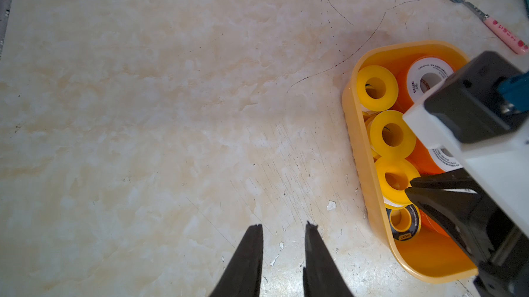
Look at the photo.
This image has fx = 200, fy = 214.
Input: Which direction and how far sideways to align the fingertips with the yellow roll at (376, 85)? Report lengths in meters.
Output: Should be 0.128 meters right.
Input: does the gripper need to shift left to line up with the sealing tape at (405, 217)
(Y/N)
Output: N
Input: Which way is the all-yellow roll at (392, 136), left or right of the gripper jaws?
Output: I'm going with right.
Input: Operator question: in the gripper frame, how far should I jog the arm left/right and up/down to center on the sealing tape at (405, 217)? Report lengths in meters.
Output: Aligning the claw with the sealing tape at (405, 217) in the gripper frame takes 0.159 meters right and 0.120 meters down.
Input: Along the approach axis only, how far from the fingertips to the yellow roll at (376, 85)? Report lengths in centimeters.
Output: It's 19.3 centimeters.
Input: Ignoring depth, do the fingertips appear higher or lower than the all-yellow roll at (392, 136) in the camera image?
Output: The fingertips are lower in the camera image.
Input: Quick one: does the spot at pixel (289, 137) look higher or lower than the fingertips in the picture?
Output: The spot at pixel (289, 137) is higher in the picture.
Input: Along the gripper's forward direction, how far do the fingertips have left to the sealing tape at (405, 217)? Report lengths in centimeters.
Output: 11.1 centimeters or so.
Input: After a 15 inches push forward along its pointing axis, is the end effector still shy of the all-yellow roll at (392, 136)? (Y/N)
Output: N
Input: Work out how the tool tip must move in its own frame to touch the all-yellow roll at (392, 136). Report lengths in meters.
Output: Go 0.146 meters right, 0.038 meters down and 0.160 meters forward.
